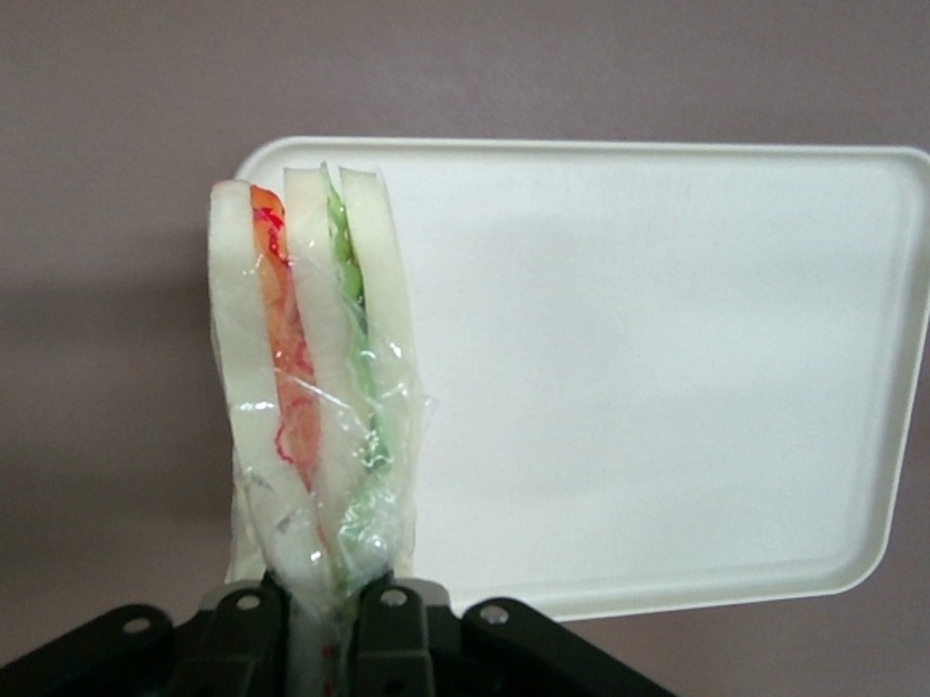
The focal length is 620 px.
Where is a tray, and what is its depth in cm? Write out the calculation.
Position in the image: (640, 367)
Endpoints: (577, 619), (586, 143)
Apparent size = sqrt((586 - 577)**2 + (619 - 143)**2) = 476 px
Physical size ~ 27.4 cm
Depth = focal length * physical size / apparent size = 620 * 27.4 / 476 = 35.7 cm
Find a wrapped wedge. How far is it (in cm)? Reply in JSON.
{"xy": [319, 383], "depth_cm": 13.2}
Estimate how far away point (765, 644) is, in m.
0.400
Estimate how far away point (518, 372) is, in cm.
33.8
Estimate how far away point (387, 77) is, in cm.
30.0
